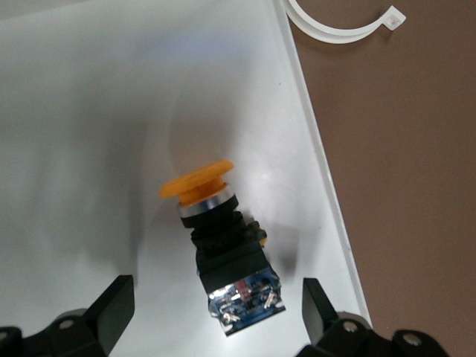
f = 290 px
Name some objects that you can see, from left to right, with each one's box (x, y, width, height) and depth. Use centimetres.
white plastic tray: [0, 0, 369, 357]; 15.2 cm
white plastic strap: [285, 0, 121, 44]; 37.5 cm

